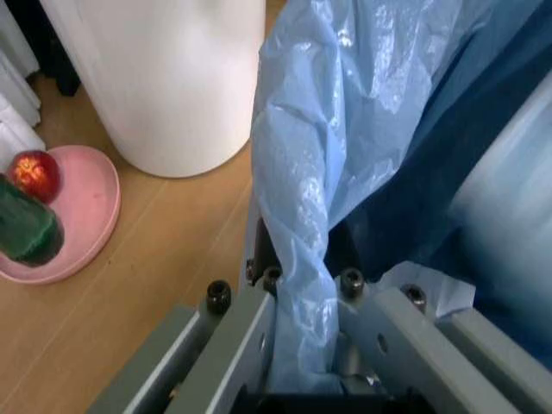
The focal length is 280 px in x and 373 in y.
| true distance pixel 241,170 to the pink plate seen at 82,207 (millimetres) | 300 |
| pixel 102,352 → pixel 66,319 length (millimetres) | 76 |
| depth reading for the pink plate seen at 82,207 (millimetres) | 512 |
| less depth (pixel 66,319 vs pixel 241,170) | pixel 66,319 |
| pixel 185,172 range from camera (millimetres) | 548 |
